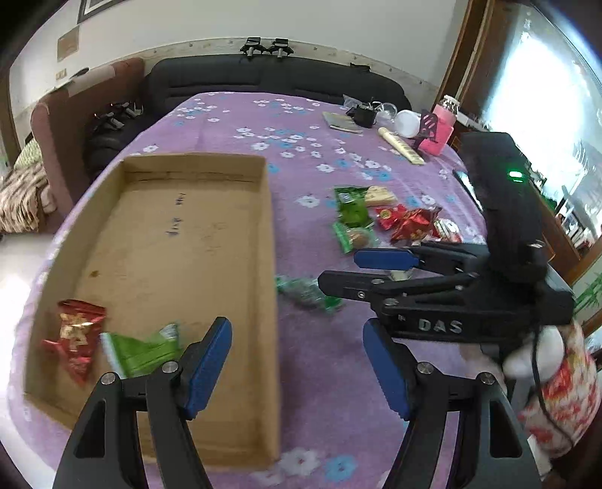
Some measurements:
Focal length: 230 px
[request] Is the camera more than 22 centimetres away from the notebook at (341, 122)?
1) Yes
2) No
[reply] 1
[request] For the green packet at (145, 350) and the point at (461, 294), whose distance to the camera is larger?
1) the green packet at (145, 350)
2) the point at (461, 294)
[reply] 1
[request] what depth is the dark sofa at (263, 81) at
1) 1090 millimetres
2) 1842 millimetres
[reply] 1
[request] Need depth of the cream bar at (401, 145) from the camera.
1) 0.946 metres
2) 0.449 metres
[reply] 2
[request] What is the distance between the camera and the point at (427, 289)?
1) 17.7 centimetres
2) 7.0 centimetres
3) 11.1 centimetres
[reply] 3
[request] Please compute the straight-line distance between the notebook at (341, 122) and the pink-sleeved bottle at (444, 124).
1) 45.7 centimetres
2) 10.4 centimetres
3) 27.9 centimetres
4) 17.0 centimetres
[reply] 3
